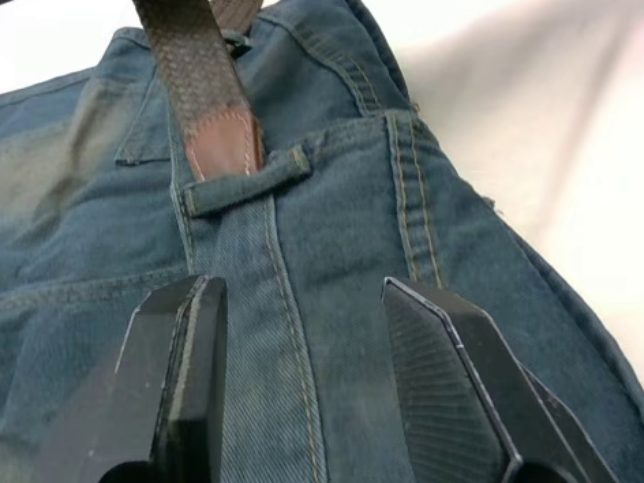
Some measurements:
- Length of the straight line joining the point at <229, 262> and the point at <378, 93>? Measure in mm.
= 117
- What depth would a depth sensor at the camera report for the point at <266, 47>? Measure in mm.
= 296
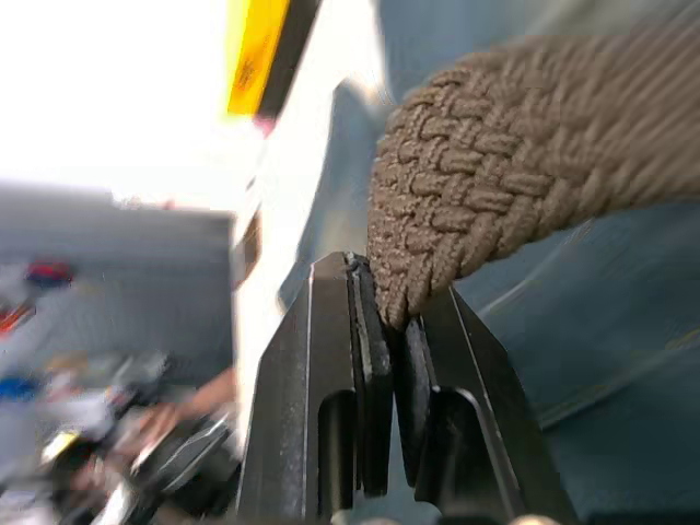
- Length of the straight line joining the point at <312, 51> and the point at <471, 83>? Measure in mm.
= 511
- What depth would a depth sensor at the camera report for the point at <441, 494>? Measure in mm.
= 63
